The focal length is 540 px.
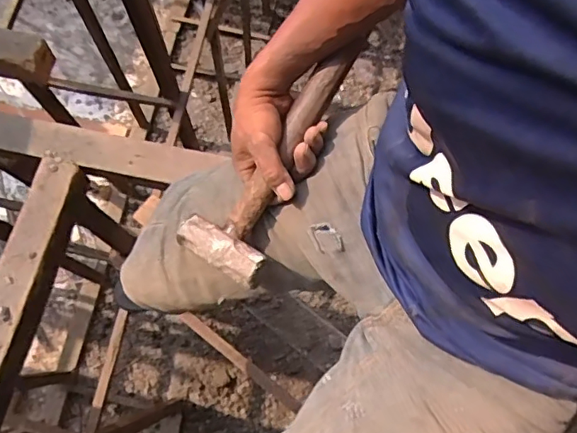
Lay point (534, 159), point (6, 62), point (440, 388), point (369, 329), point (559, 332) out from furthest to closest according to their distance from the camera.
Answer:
point (6, 62), point (369, 329), point (440, 388), point (559, 332), point (534, 159)

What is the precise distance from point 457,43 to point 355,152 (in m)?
0.280

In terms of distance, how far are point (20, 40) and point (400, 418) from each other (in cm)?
65.7

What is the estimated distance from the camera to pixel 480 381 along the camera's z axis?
1.618ft

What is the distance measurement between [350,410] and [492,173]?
1.107 feet

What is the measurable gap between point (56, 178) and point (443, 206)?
1.636 ft

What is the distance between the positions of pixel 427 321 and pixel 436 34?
28.5 centimetres

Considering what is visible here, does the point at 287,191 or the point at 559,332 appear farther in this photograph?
the point at 287,191

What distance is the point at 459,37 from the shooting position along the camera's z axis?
0.257 meters

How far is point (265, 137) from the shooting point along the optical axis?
0.521 meters

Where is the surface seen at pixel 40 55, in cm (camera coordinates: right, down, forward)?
(-33.8, -21.9, 71.0)

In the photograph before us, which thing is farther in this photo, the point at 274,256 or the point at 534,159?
the point at 274,256

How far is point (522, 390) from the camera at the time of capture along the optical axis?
49.3 cm

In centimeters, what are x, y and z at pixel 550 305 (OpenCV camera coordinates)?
(14.8, 5.0, 31.6)

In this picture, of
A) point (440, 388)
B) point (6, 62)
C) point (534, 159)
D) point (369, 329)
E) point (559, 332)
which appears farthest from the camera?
point (6, 62)

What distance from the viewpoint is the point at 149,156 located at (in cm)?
68.1

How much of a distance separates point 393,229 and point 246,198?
6.23 inches

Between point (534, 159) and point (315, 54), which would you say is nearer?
point (534, 159)

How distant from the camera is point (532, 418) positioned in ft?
1.656

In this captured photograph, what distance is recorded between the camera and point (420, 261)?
0.448 metres

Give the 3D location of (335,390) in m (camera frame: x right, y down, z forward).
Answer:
(0.048, 0.175, 0.568)

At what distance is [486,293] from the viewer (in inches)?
14.58

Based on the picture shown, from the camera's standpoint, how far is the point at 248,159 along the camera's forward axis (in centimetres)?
55.0
